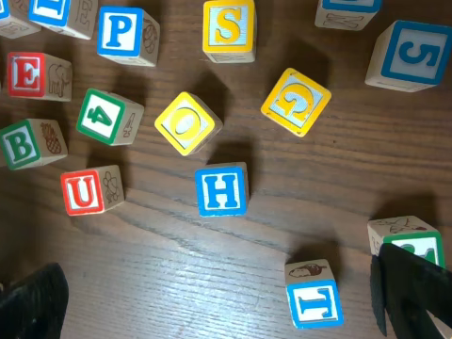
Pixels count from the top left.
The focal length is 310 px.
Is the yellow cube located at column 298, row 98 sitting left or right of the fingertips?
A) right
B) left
A)
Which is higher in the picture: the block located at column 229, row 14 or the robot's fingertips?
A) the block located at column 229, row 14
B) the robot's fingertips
A)
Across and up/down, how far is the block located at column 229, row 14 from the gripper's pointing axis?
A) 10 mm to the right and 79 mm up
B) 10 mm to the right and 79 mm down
A)
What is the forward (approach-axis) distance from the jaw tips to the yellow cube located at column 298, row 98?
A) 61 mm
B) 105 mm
B)
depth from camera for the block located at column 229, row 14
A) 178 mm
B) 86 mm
A)
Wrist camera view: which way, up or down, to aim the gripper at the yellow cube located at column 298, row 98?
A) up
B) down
A)
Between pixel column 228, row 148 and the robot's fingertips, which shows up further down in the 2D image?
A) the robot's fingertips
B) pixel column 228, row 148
A)
